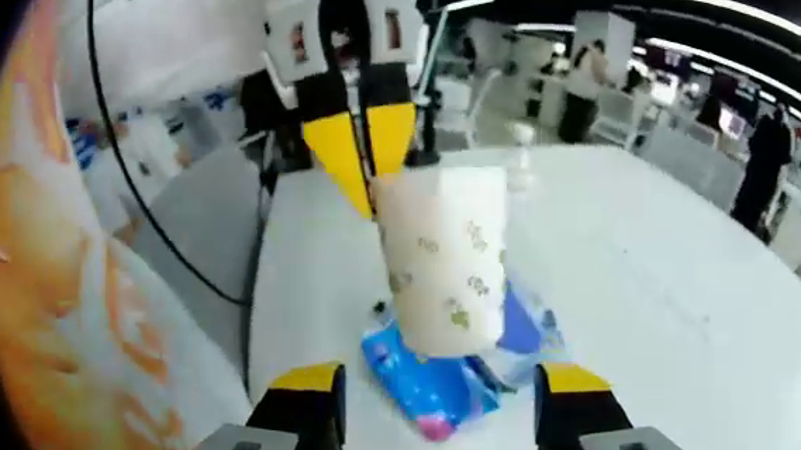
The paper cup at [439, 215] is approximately 48 millimetres in width.
